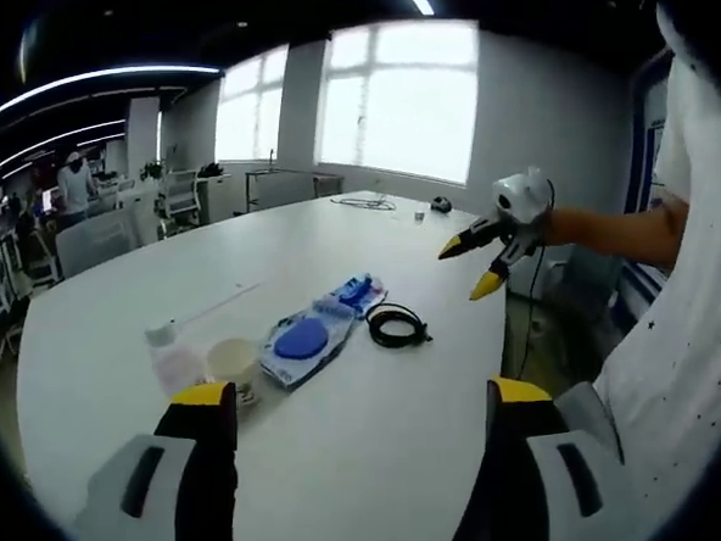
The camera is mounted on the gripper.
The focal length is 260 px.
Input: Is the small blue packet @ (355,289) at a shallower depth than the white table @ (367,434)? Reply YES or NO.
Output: NO
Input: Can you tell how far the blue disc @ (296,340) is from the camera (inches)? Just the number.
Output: 16.7
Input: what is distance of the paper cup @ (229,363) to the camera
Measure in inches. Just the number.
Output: 10.8
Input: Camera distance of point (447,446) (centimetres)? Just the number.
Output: 26.7
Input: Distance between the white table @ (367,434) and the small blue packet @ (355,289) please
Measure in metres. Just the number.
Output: 0.337
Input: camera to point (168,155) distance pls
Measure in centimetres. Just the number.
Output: 456.2
